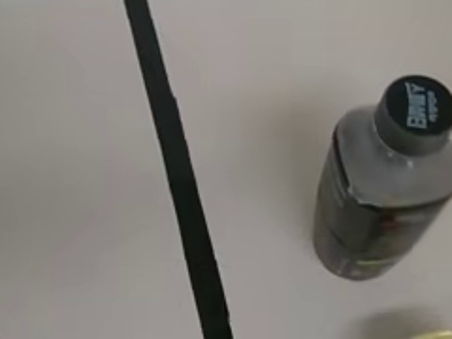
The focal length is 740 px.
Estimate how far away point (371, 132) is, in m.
0.395
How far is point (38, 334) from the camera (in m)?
0.464
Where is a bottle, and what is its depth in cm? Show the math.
Pixel: (379, 200)
Edges: (327, 160), (451, 196)
Size in the image = √((451 - 327)² + (196 - 160)²) = 129 px
Actual size ≈ 7.3 cm
Distance = focal length × actual size / size in the image = 740 × 7.3 / 129 = 41.9 cm
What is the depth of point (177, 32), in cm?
57.9
